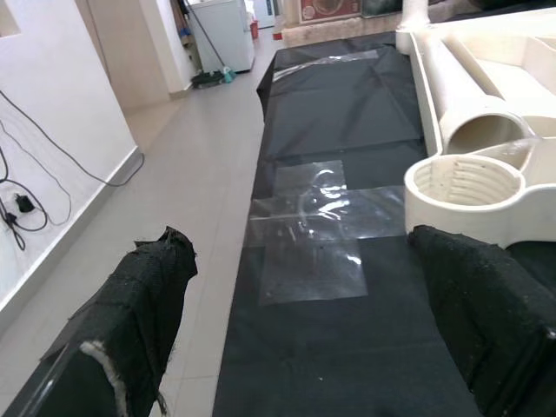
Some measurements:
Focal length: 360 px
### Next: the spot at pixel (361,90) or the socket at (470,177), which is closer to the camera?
the socket at (470,177)

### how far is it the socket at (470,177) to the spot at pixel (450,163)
1.4 cm

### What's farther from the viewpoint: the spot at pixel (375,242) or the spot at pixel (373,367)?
the spot at pixel (375,242)

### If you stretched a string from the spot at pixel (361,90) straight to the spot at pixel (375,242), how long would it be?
29.1 cm

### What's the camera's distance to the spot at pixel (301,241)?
23.3 cm

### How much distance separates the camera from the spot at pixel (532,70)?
40.8 cm

